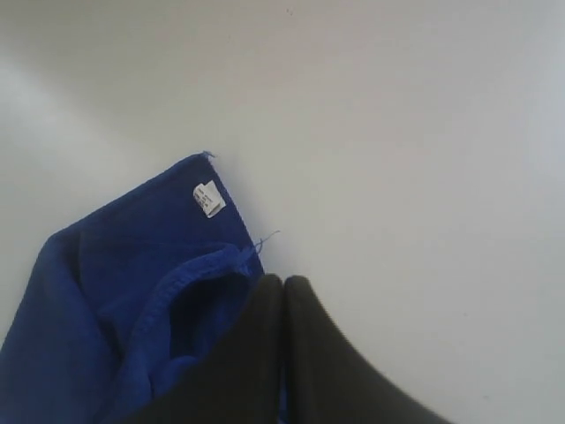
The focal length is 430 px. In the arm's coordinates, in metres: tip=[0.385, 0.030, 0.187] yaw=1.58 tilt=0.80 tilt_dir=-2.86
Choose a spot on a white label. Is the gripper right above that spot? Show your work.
White label: pixel (209, 198)
Spot straight below the gripper: (347, 353)
Error right in the picture ≈ -0.098 m
Error up in the picture ≈ 0.112 m
Picture right, in the arm's axes = (cos(yaw), sin(yaw)) = (cos(1.58), sin(1.58)) = (-0.009, 1.000)
Picture up, in the arm's axes = (-sin(yaw), cos(yaw)) = (-1.000, -0.009)
Move = error right × picture right + error up × picture up = -0.098 × (-0.009, 1.000) + 0.112 × (-1.000, -0.009) = (-0.111, -0.099) m
New position = tip + move = (0.385, 0.030) + (-0.111, -0.099) = (0.274, -0.069) m
Length of the move = √((-0.111)² + (-0.099)²) = 0.149 m
Lined up (within 0.02 m)? 0.149 ≥ 0.02, so no
